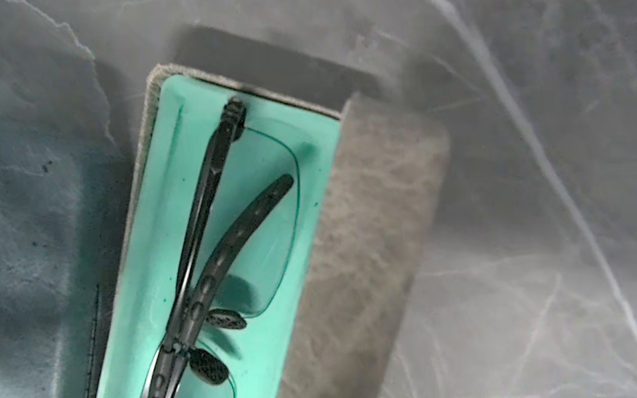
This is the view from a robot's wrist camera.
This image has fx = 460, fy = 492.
Question: what is distance between the spot at pixel <429, 152> and the spot at pixel <519, 267>
Give it in meters. A rough figure will do. Tell me briefly.
Answer: approx 0.10 m

Question: What's the z-distance of the spot at pixel <519, 267> from the camera? Give it in meters. A rough figure will do. Tell me briefly.
Answer: 0.16 m or so.

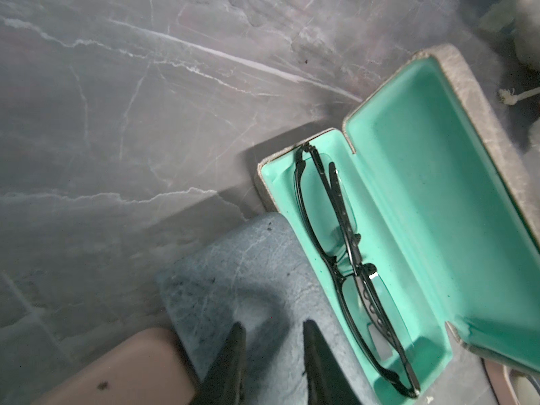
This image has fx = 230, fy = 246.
Question: what is distance between the spot at pixel <327, 190> and the blue closed case near <238, 280>
Give it in meters. A rough figure will do. Tell me briefly.
Answer: approx 0.07 m

Question: What's the z-distance of the blue closed case near <238, 280> from the camera? Give it in meters. A rough figure will do. Tell me briefly.
Answer: 0.10 m or so.

